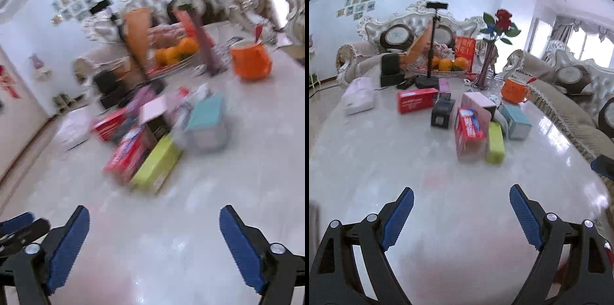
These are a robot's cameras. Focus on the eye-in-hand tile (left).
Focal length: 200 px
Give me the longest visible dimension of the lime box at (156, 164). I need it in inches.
3.5 in end to end.
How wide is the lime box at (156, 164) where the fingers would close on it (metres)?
0.041 m, roughly.
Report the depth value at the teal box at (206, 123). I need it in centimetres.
27.4 cm from the camera.
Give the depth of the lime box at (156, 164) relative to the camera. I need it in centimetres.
The lime box at (156, 164) sits about 28.4 cm away.
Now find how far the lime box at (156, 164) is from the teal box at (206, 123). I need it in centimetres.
roughly 9.0 cm
